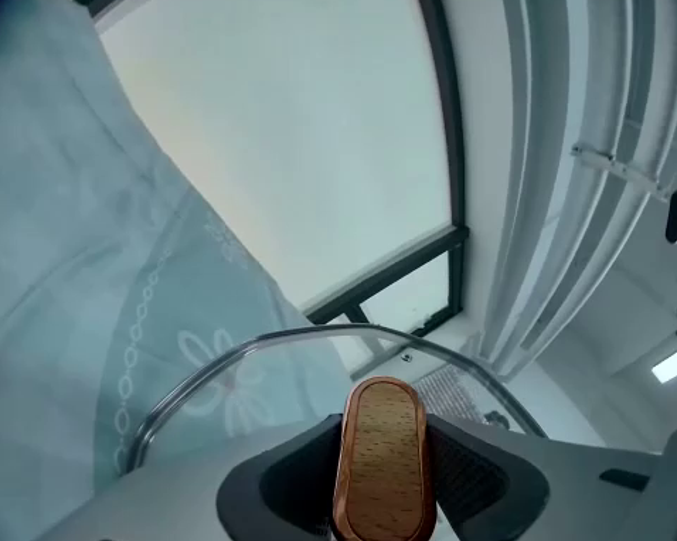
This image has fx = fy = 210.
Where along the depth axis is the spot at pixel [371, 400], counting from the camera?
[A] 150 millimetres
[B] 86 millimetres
B
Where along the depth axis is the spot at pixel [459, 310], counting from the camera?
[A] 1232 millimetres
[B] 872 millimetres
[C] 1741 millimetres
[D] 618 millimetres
C
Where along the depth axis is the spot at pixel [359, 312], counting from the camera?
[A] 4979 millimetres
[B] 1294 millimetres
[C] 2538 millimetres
B
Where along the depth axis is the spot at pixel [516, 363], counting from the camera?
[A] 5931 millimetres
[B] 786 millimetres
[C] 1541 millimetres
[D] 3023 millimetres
C
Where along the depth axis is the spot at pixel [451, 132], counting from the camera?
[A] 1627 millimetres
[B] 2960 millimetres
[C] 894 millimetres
C
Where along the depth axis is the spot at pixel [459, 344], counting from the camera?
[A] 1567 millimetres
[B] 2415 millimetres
A
